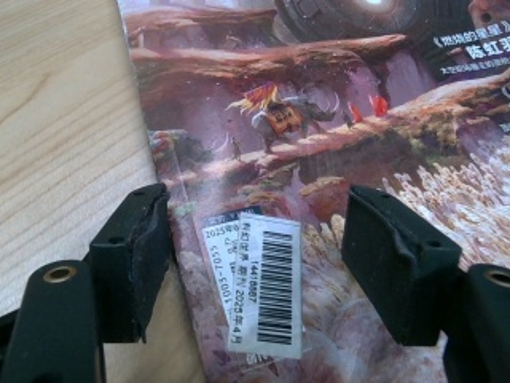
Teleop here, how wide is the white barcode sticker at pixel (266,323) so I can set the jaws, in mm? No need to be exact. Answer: 17
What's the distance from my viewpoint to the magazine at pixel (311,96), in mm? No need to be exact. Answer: 129
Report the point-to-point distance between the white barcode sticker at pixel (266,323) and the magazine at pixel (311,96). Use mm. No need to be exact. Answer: 84
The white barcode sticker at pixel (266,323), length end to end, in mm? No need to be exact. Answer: 34
